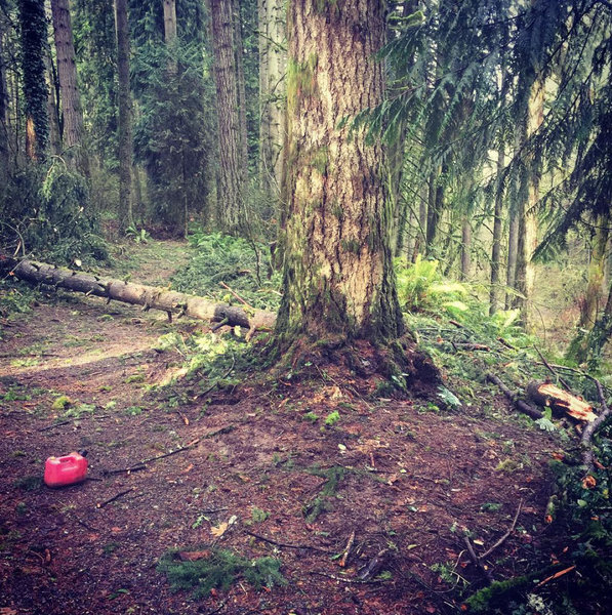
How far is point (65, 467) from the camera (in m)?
3.223
